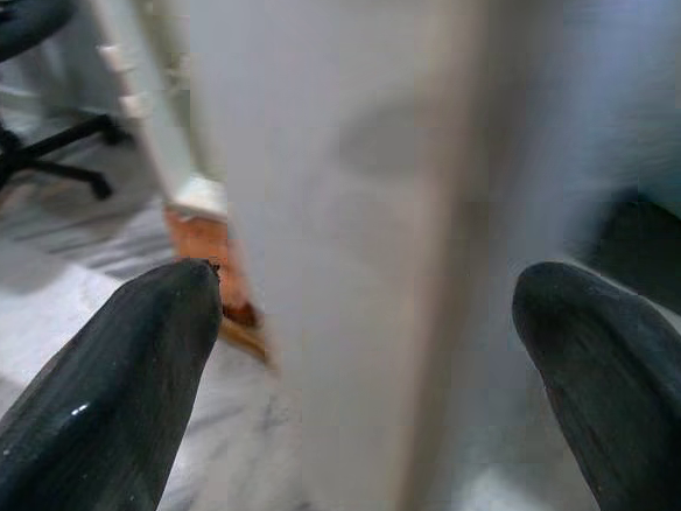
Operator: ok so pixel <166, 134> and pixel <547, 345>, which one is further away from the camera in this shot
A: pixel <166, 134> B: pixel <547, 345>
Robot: A
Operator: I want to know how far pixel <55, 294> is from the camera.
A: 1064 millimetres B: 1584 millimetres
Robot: A
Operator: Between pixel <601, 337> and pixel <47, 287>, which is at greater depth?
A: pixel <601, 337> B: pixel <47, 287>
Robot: B
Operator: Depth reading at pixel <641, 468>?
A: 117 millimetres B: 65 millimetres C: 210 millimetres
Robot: B
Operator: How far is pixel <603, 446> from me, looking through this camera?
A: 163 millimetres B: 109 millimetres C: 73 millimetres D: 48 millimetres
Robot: C
